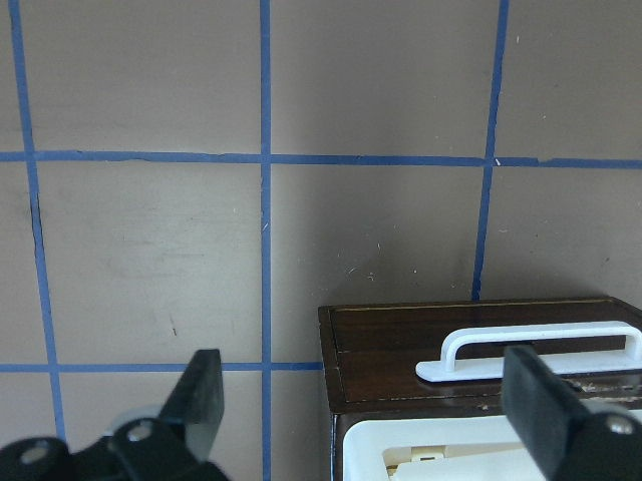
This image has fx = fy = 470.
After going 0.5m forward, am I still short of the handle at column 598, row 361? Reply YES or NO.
NO
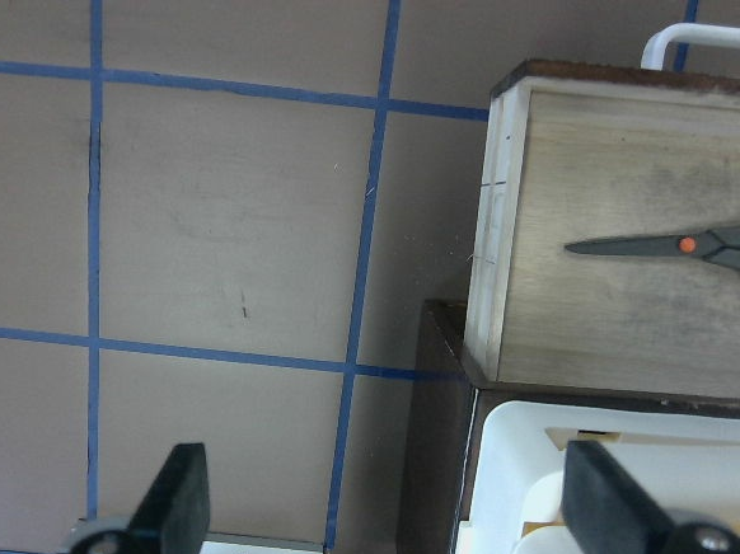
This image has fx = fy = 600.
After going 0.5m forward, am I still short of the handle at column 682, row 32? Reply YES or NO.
NO
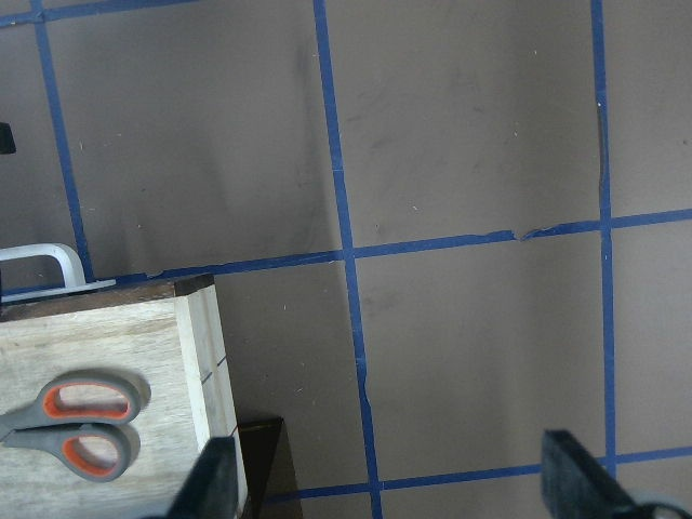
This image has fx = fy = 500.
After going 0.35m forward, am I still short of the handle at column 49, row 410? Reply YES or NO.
NO
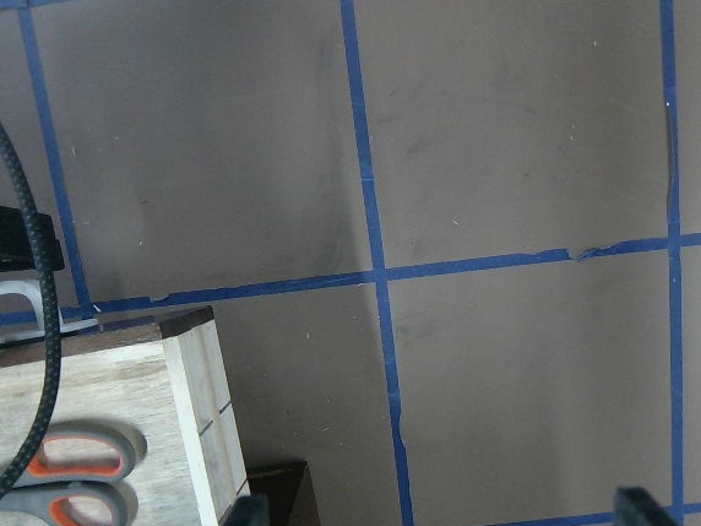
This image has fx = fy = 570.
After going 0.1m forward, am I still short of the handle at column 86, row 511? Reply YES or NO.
YES
